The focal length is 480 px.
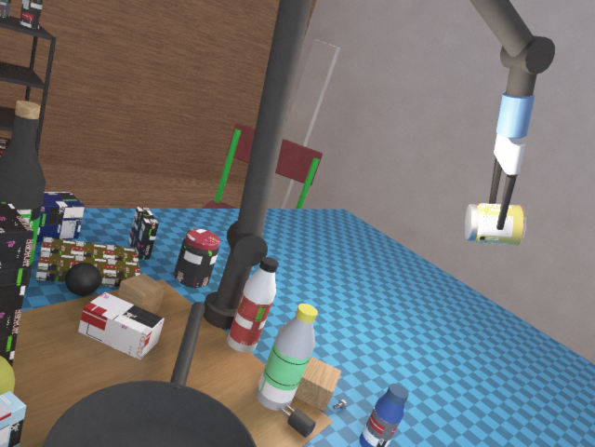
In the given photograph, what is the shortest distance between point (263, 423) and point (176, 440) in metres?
0.134

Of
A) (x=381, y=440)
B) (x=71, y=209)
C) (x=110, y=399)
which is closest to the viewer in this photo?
(x=110, y=399)

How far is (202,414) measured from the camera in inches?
25.08

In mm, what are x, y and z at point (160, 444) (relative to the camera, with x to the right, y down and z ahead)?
(-171, 275, 598)

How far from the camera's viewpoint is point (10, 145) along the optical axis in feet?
2.299

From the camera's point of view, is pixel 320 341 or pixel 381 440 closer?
pixel 381 440

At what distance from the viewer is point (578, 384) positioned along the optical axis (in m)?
1.152

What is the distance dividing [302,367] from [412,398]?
282 mm

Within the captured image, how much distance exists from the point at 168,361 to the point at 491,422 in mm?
595

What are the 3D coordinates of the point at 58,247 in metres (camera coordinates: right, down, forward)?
(-0.445, 0.044, 0.895)

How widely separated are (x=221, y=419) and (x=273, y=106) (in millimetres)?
454

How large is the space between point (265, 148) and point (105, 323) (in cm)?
36.1

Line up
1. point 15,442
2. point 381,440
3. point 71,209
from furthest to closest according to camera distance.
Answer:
point 71,209 → point 381,440 → point 15,442

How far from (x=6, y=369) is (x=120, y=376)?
165 mm

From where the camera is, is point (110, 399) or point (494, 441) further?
point (494, 441)

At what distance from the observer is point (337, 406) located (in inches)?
30.31

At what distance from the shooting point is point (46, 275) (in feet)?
2.706

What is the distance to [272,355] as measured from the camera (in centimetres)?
71.2

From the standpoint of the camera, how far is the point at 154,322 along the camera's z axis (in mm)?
745

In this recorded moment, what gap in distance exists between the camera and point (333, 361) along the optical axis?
0.897m

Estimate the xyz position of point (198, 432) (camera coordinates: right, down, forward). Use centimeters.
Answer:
(-13.0, 27.4, 63.2)

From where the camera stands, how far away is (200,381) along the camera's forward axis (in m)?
0.730

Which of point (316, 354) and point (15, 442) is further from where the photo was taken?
point (316, 354)
